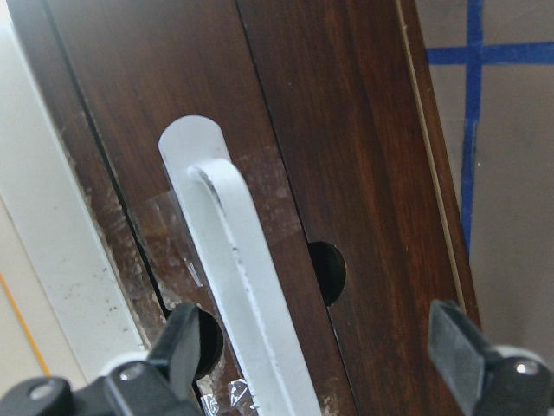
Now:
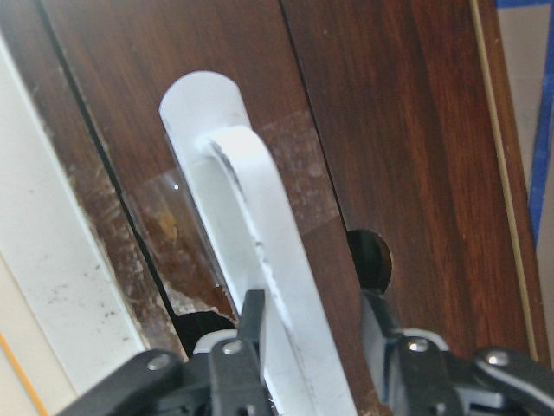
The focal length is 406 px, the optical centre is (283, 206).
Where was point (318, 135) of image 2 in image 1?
[284, 165]
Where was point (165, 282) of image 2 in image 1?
[159, 282]
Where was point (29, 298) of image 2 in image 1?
[49, 294]
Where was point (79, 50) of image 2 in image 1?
[97, 99]
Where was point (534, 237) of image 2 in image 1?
[466, 249]
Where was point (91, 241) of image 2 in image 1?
[100, 248]
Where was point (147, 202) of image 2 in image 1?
[146, 217]
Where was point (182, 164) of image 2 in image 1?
[175, 187]
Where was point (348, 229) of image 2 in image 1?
[309, 240]
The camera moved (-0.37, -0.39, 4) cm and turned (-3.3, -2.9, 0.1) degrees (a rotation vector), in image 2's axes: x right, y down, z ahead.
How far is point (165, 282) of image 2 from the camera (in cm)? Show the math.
Same point in image 1: (159, 282)
Lens distortion: small
Corrected for the turn = (159, 282) rotated by (3.3, 2.9, -0.1) degrees = (182, 257)
Disparity in y = 257 − 282 = -25 px
Pixels from centre = 257 − 206 = 51 px
Depth = (focal length × move down − pixels from centre × move ahead) / disparity = (406 × (-0.39) − 51 × 4) / (-25) = (-158.34 − 204) / (-25) = -362.34 / (-25) = 14.5 cm
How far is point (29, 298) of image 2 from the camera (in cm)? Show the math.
Same point in image 1: (49, 294)
Lens distortion: small
Corrected for the turn = (49, 294) rotated by (3.3, 2.9, -0.1) degrees = (78, 268)
Disparity in x = 78 − 29 = 49 px
Pixels from centre = 78 − 283 = -205 px
Depth = (focal length × move right − pixels from centre × move ahead) / disparity = (406 × (-0.37) − (-205) × 4) / 49 = (-150.22 − (-820)) / 49 = 669.78 / 49 = 13.7 cm
